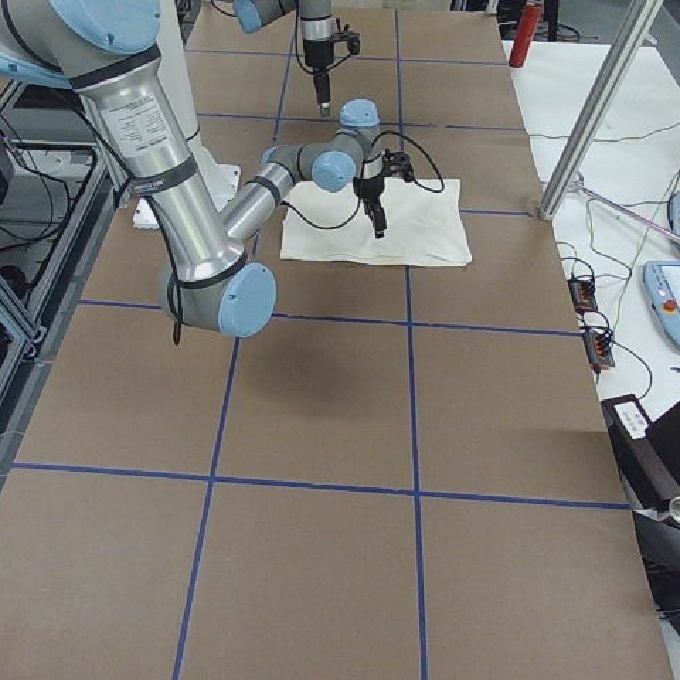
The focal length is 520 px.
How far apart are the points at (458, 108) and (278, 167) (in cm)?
98.6
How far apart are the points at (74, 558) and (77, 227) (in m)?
1.902
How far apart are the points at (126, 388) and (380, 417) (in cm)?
54.8
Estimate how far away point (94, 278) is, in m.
1.307
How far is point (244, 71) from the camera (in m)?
1.870
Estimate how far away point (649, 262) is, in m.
1.453
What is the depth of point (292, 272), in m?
1.322
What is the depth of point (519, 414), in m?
1.100
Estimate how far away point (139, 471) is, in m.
1.030
